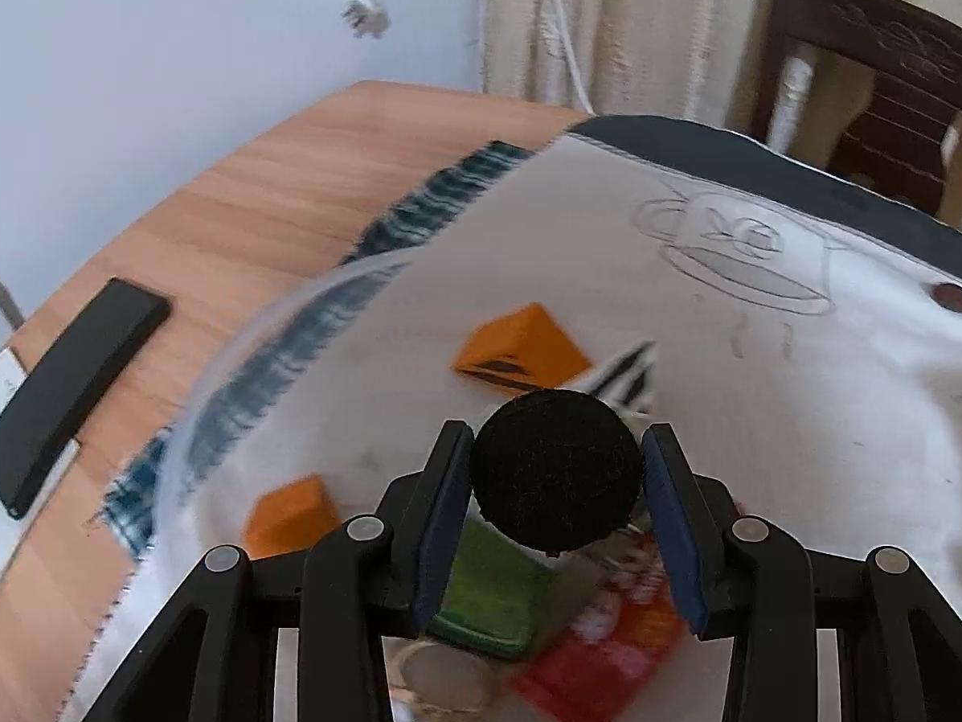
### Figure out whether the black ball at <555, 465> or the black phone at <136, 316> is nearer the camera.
The black ball

